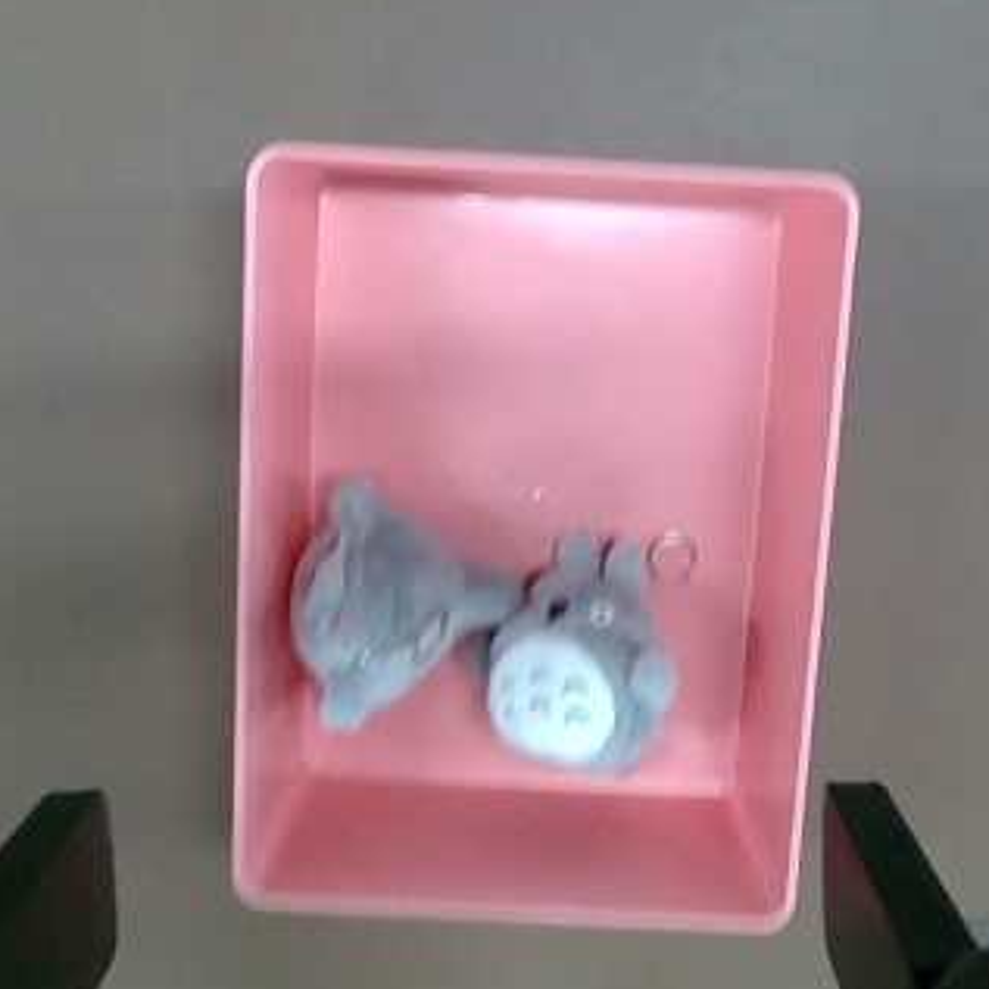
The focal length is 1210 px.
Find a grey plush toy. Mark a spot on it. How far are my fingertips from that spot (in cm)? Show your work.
Where the fingertips would meet: at (467, 806), depth ≈ 16.4 cm
Grey plush toy: at (385, 597), depth ≈ 52.5 cm
Forward = object depth - fingertip depth = 52.5 - 16.4 = 36.1 cm
Right of the fingertips ≈ -5.9 cm
Down from the fingertips ≈ 4.0 cm
Total distance = √(forward² + right² + down²) = √(36.1² + (-5.9)² + 4.0²) = 36.8 cm
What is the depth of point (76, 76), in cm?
56.4
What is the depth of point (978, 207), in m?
0.573
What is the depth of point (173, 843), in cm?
61.8
